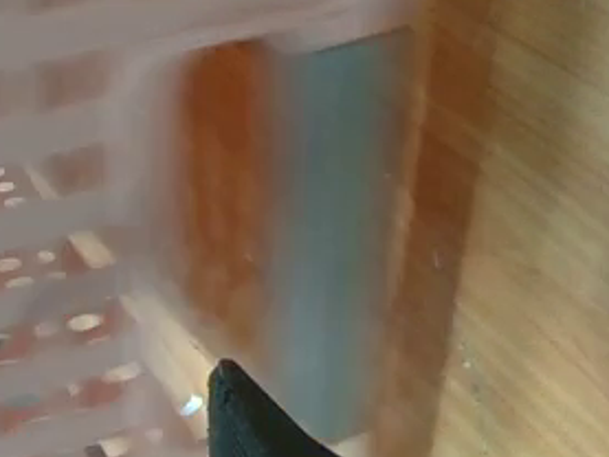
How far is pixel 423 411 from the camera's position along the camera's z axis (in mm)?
210

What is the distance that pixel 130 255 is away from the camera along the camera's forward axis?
161mm

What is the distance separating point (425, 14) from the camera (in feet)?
0.569

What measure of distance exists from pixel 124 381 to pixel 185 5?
0.069m

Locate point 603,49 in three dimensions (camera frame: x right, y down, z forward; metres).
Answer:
(0.041, -0.025, 0.146)

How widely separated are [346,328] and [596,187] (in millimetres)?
72

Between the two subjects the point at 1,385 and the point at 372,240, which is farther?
the point at 372,240

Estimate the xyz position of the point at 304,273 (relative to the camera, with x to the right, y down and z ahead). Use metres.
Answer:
(-0.001, 0.009, 0.200)

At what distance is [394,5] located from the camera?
0.173 m

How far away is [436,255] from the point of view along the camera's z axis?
0.191 meters

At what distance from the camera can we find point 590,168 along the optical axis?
15.4cm

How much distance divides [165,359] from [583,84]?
84 mm

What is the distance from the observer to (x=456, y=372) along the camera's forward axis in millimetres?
196

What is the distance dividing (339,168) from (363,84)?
0.058ft

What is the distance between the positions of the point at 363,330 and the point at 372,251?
20 millimetres

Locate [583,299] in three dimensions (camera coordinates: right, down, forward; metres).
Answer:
(0.044, 0.012, 0.163)

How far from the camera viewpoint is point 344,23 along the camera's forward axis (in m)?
0.168

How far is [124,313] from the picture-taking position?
6.48 inches

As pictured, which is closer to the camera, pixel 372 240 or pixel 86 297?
pixel 86 297
